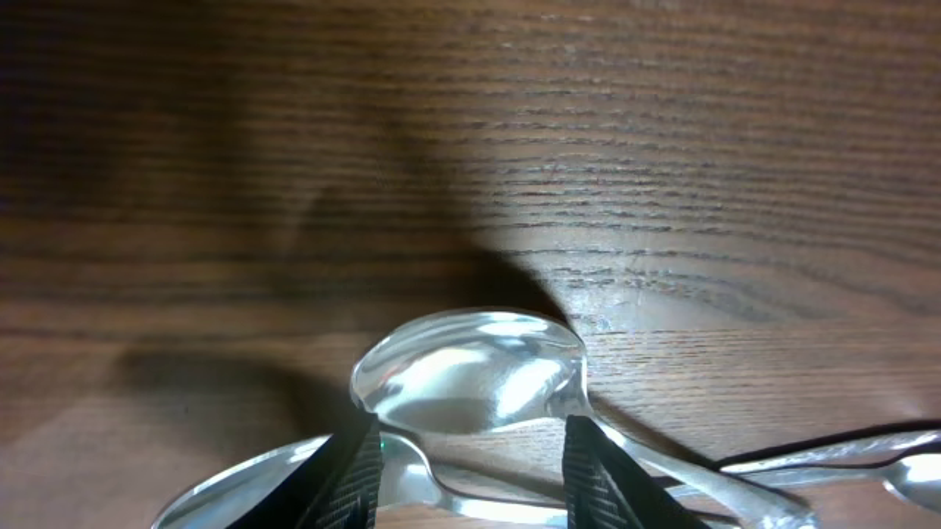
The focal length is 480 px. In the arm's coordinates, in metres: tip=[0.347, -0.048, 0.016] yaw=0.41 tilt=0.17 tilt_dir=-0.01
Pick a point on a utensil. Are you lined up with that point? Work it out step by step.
Utensil: pixel (475, 372)
Spot straight below the gripper: (451, 364)
Error right in the picture ≈ 0.006 m
Error up in the picture ≈ -0.003 m
Picture right, in the arm's axes = (cos(yaw), sin(yaw)) = (cos(0.41), sin(0.41)) = (0.917, 0.399)
Picture up, in the arm's axes = (-sin(yaw), cos(yaw)) = (-0.399, 0.917)
Move = error right × picture right + error up × picture up = 0.006 × (0.917, 0.399) + (-0.003) × (-0.399, 0.917) = (0.007, 0.000) m
New position = tip + move = (0.347, -0.048) + (0.007, 0.000) = (0.354, -0.048) m
Length of the move = √(0.007² + 0.000²) = 0.007 m
Lined up (within 0.02 m)? 0.007 < 0.02, so yes
